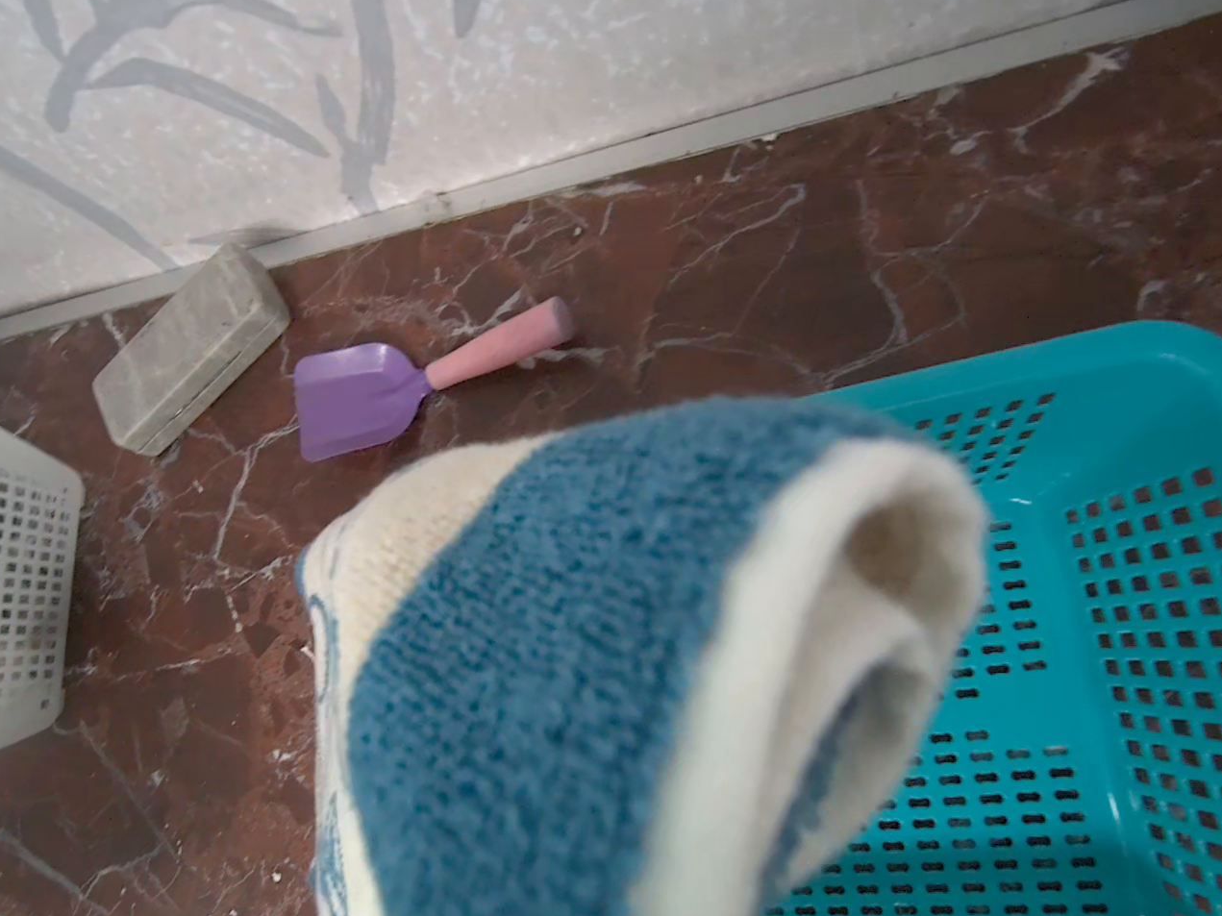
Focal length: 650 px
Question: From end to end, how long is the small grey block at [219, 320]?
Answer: A ruler laid along the small grey block at [219, 320] would read about 167 mm.

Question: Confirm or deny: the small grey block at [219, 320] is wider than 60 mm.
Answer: yes

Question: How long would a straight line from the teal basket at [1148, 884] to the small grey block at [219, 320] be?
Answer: The teal basket at [1148, 884] and the small grey block at [219, 320] are 604 mm apart.

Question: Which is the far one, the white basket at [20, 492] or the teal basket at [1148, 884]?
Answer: Between the white basket at [20, 492] and the teal basket at [1148, 884], the greater distance from the camera belongs to the white basket.

